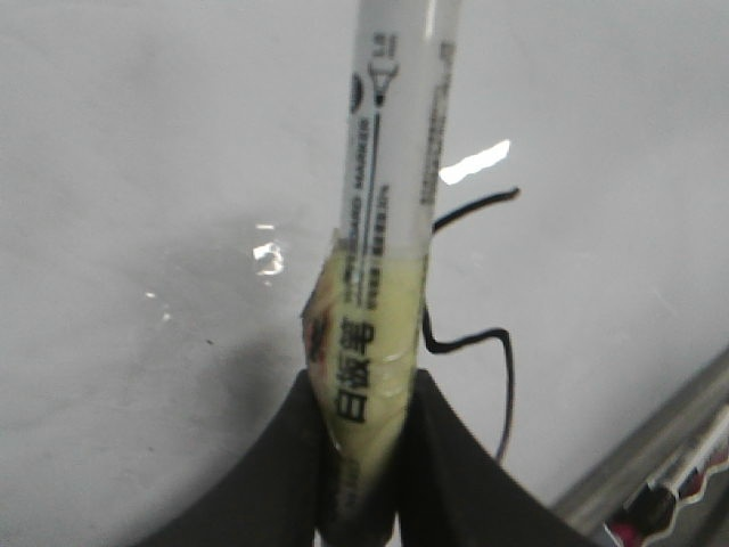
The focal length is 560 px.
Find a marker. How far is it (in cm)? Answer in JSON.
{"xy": [362, 310], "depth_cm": 8.9}
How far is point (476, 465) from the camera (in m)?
0.08
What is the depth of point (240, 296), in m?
0.15
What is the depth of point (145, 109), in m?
0.14
